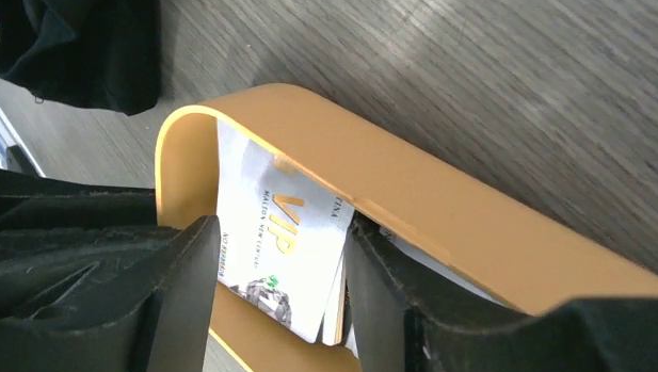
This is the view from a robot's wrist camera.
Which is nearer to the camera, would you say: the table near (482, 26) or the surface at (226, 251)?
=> The table near (482, 26)
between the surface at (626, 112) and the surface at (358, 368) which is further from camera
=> The surface at (358, 368)
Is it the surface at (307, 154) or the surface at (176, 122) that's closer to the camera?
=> The surface at (307, 154)
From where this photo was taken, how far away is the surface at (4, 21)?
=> Approximately 20 cm
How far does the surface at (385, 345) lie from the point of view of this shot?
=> Approximately 9 cm
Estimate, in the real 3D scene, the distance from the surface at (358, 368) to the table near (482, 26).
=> Approximately 13 cm
